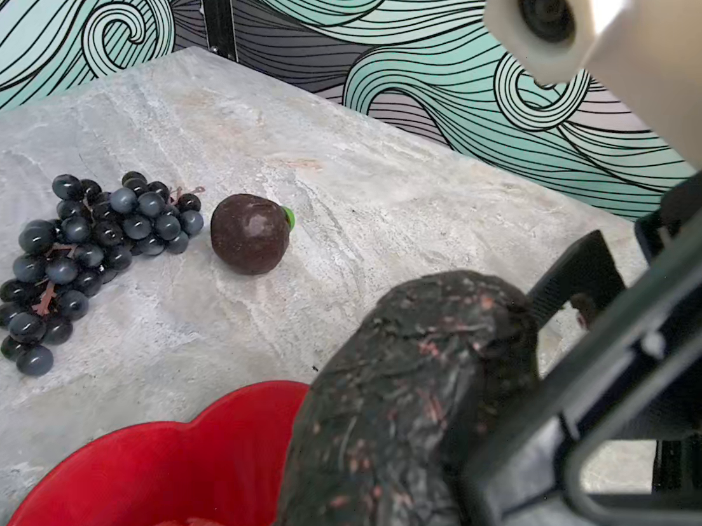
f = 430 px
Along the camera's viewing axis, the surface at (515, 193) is 19.4 in out.
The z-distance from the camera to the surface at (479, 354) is 2.9 in.
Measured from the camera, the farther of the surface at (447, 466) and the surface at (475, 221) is the surface at (475, 221).
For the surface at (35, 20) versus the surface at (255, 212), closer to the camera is the surface at (255, 212).
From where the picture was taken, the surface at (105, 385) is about 11.9 in away.
